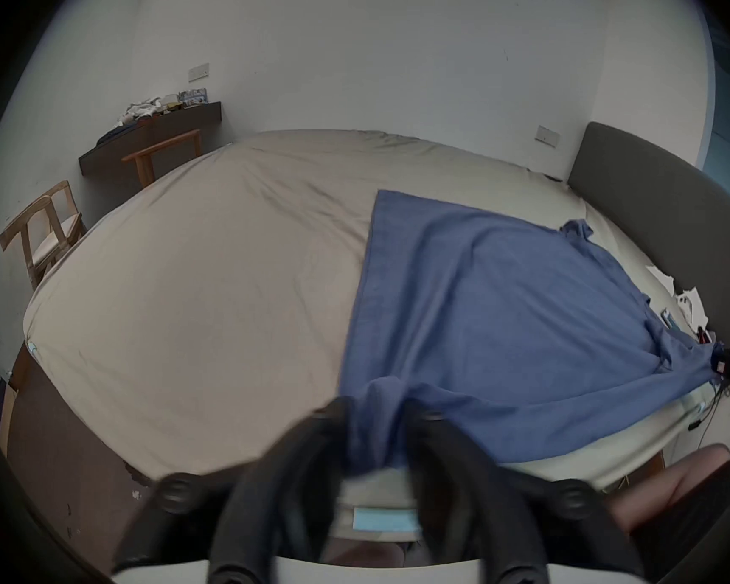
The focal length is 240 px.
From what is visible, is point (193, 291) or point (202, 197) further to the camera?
point (202, 197)

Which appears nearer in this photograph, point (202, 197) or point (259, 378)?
point (259, 378)

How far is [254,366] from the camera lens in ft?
0.625

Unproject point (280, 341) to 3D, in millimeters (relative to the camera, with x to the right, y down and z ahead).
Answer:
(-77, 45, 209)

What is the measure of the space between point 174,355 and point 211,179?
45.2 cm

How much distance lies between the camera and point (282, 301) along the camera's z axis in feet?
0.783

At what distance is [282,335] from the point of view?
0.213 meters

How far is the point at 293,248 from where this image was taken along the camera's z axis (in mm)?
294

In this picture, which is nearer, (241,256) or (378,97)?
(241,256)

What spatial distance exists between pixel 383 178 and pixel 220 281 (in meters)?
0.391

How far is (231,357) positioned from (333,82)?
1.388 metres

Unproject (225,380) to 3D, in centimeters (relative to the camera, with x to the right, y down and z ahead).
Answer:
(-12.1, 7.5, 17.8)

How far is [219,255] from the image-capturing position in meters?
0.278

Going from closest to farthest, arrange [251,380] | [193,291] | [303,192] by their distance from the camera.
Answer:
1. [251,380]
2. [193,291]
3. [303,192]

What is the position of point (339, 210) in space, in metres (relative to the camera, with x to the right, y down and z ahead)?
(-0.041, -0.130, 0.370)

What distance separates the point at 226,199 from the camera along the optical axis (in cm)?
38.2

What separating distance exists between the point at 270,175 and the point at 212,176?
0.542 feet

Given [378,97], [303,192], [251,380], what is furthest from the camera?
[378,97]

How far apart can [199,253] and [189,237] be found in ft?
0.186

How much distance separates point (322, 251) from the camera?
0.296 meters

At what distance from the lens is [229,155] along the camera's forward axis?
590 mm

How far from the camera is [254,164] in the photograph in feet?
1.691

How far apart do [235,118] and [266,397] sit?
1.621 metres
